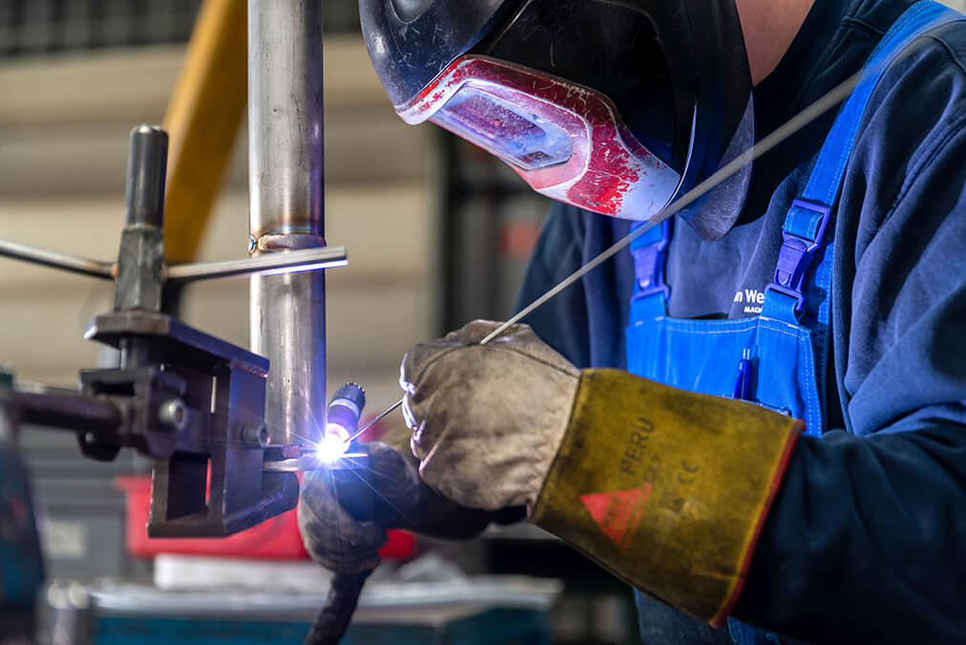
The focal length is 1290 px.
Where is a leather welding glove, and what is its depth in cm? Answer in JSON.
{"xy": [599, 461], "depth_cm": 72.7}
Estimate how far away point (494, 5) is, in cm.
79.6
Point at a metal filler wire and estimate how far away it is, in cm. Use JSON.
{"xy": [673, 207], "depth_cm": 89.3}
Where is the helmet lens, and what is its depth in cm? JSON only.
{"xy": [505, 129], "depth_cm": 89.7}
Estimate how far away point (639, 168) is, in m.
0.870
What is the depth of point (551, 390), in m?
0.741
